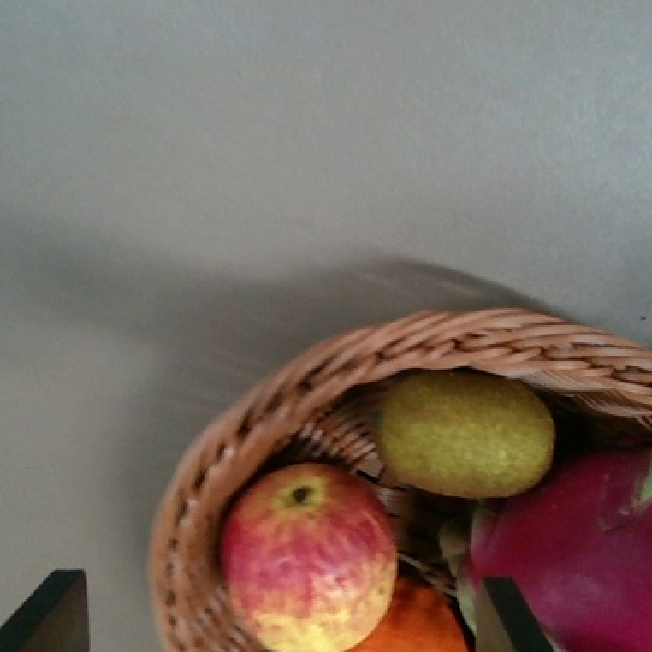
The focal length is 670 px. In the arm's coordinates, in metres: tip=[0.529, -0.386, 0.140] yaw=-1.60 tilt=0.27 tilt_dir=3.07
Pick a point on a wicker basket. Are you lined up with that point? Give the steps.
Wicker basket: at (599, 380)
Where the gripper would land: (300, 436)
Offset right in the image ≈ 0.103 m
Offset up in the image ≈ 0.029 m
Image right, in the arm's axes = (cos(yaw), sin(yaw)) = (cos(-1.60), sin(-1.60)) = (-0.029, -1.000)
Image up, in the arm's axes = (-sin(yaw), cos(yaw)) = (1.000, -0.029)
Move = offset right · image right + offset up · image up = 0.103 · (-0.029, -1.000) + 0.029 · (1.000, -0.029) = (0.026, -0.104) m
Goal = tip + move = (0.529, -0.386) + (0.026, -0.104) = (0.555, -0.490) m
Length of the move = √(0.026² + (-0.104)²) = 0.107 m
Lined up (within 0.02 m)? 0.107 ≥ 0.02, so no
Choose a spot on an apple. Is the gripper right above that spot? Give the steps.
Apple: at (307, 536)
Where the gripper would land: (300, 436)
Offset right in the image ≈ 0.003 m
Offset up in the image ≈ -0.028 m
Image right, in the arm's axes = (cos(yaw), sin(yaw)) = (cos(-1.60), sin(-1.60)) = (-0.029, -1.000)
Image up, in the arm's axes = (-sin(yaw), cos(yaw)) = (1.000, -0.029)
Move = offset right · image right + offset up · image up = 0.003 · (-0.029, -1.000) + (-0.028) · (1.000, -0.029) = (-0.028, -0.002) m
Goal = tip + move = (0.529, -0.386) + (-0.028, -0.002) = (0.501, -0.388) m
Length of the move = √((-0.028)² + (-0.002)²) = 0.028 m
Lined up (within 0.02 m)? 0.028 ≥ 0.02, so no
